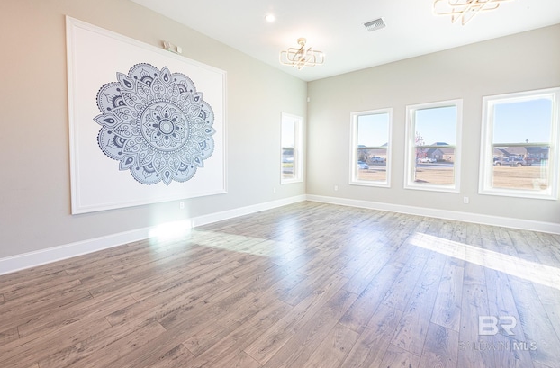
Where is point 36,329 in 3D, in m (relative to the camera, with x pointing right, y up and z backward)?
(-1.72, -1.03, -1.80)

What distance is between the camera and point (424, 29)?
165 inches

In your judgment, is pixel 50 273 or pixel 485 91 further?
pixel 485 91

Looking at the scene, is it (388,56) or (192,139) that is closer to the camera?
(192,139)

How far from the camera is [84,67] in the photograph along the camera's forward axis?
3096 mm

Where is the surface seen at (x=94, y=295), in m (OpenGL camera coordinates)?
(-1.64, -0.99, -2.25)

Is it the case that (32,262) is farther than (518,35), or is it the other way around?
(518,35)

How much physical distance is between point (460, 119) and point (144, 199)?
5760mm

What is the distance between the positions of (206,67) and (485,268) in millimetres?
4912

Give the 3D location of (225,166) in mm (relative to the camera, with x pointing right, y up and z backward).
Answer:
(-1052, 348, -4922)

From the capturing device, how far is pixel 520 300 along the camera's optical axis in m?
2.21

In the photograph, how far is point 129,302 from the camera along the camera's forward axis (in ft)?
7.01

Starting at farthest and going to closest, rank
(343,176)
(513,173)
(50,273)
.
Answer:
1. (343,176)
2. (513,173)
3. (50,273)

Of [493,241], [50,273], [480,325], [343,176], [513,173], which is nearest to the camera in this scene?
[480,325]

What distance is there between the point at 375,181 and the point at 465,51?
301 cm

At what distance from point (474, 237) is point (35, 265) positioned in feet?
19.2

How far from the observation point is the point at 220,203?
492 cm

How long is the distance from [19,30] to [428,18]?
17.0ft

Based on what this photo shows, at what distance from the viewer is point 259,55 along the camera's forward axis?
5297 mm

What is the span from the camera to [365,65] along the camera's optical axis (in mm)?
5803

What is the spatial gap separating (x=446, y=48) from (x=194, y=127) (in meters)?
4.95

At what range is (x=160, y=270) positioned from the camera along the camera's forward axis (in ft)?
9.02

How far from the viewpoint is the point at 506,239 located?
3855 millimetres
